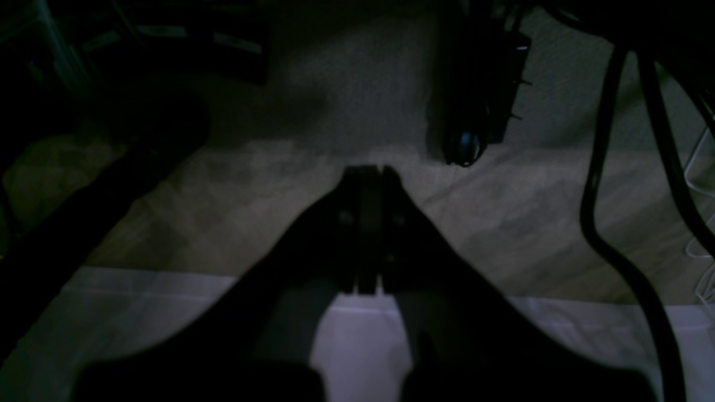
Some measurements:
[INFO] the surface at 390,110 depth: 601 mm
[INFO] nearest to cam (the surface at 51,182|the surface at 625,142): The surface at 625,142
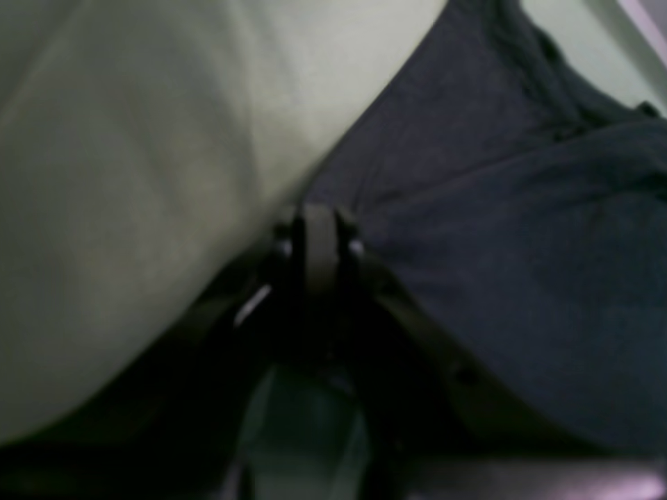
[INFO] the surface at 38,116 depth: 186 mm
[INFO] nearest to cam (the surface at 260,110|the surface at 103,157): The surface at 103,157
